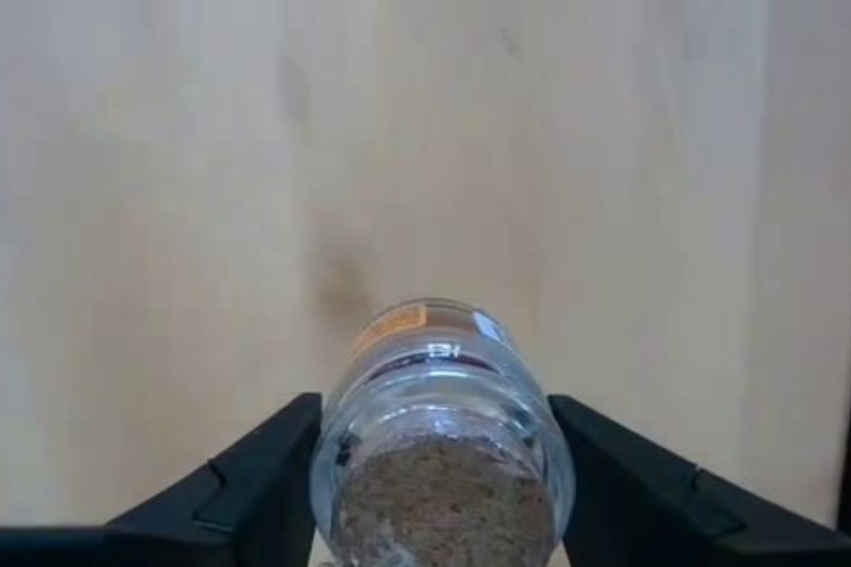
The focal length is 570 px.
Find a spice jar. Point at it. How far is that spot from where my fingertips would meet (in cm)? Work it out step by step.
Where the fingertips would meet: at (431, 419), depth ≈ 11.0 cm
Spice jar: at (440, 469), depth ≈ 7.9 cm
Forward = object depth - fingertip depth = 7.9 - 11.0 = -3.1 cm
Right of the fingertips ≈ -0.1 cm
Down from the fingertips ≈ 0.2 cm
Total distance = sqrt(forward^2 + right^2 + down^2) = sqrt((-3.1)^2 + (-0.1)^2 + 0.2^2) = 3.1 cm
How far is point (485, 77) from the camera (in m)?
0.221
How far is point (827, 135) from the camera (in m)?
0.218
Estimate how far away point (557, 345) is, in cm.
24.4
